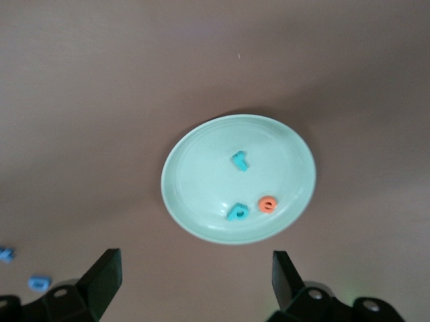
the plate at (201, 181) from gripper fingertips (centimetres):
19.5
